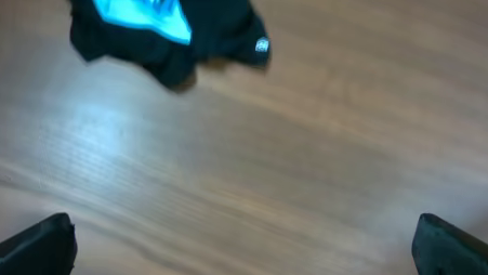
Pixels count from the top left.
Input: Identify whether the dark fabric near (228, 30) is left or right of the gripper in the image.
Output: Left.
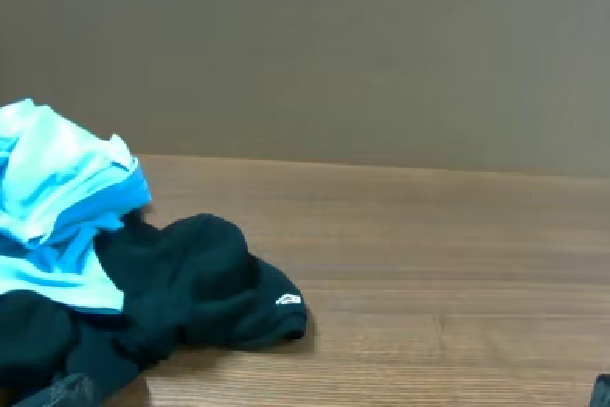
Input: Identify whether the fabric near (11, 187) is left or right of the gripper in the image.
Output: Left.
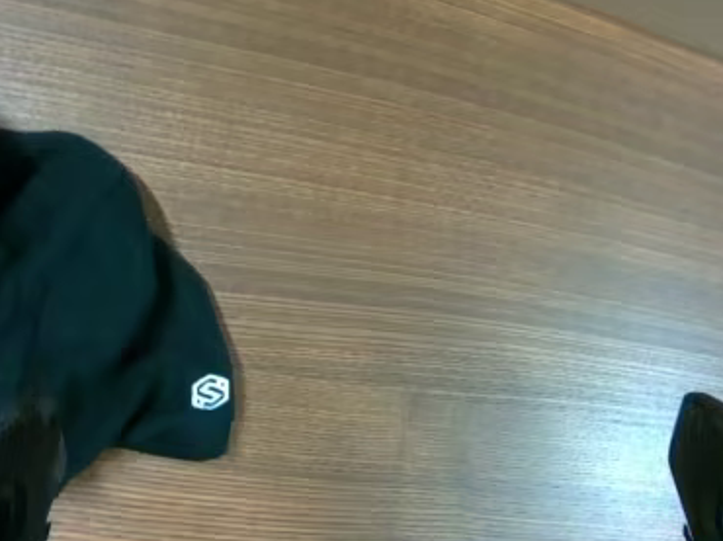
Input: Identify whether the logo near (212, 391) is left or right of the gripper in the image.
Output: Left.
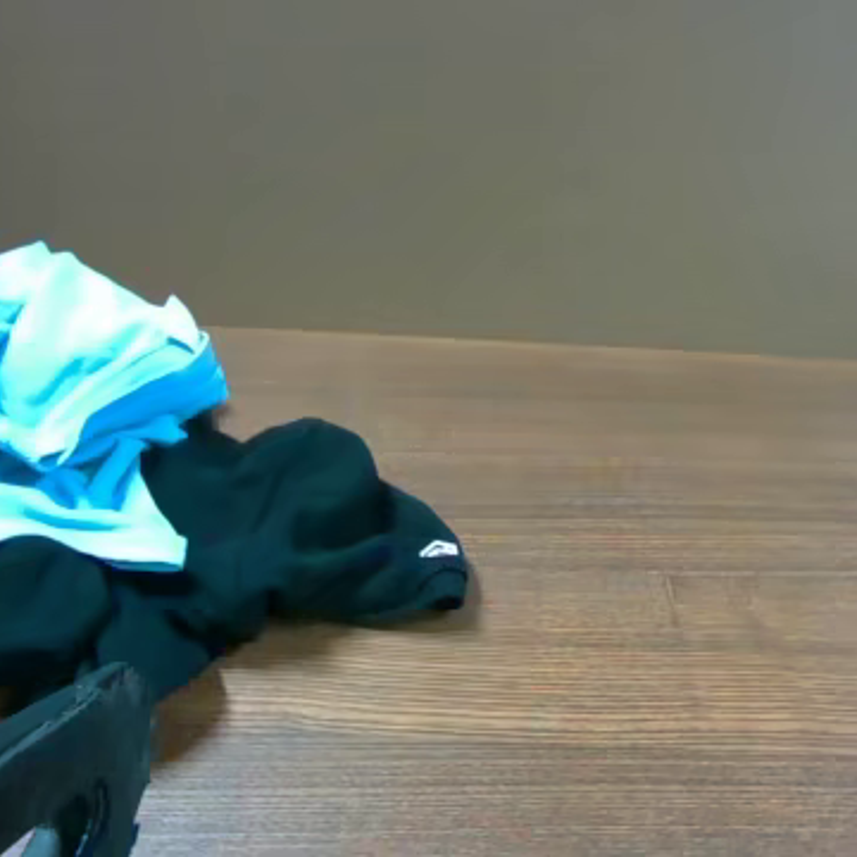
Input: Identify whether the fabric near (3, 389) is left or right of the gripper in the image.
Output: Left.
